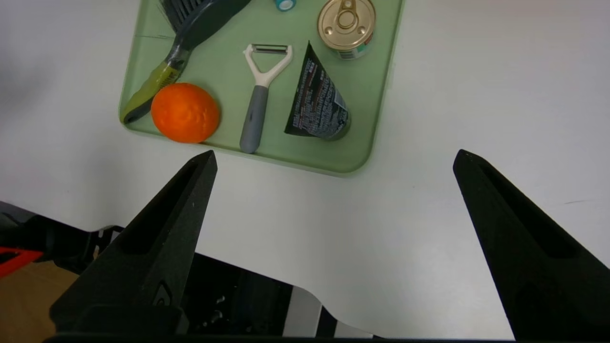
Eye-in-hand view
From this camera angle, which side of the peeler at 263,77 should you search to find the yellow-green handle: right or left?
left

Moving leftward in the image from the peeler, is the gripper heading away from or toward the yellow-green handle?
toward

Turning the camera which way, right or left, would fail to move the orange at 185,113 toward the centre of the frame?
right

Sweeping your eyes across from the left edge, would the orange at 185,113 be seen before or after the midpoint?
before

